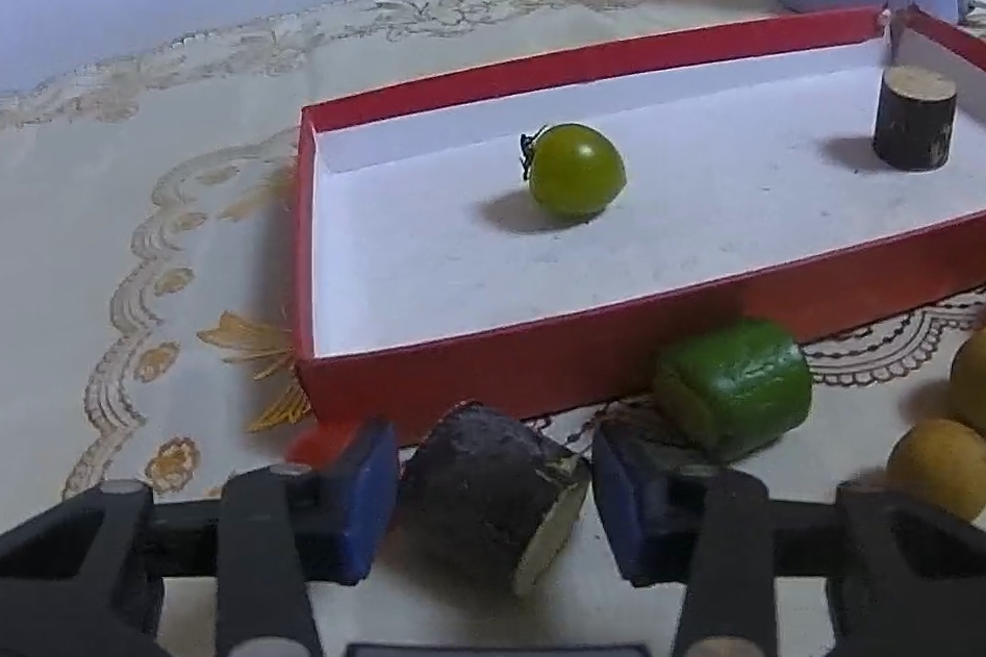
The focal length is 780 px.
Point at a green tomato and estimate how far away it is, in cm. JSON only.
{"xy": [575, 170], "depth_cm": 27.1}
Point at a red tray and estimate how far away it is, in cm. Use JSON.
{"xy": [726, 308], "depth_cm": 19.5}
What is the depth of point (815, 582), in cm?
14.3
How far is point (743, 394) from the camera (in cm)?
17.1
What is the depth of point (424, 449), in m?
0.148
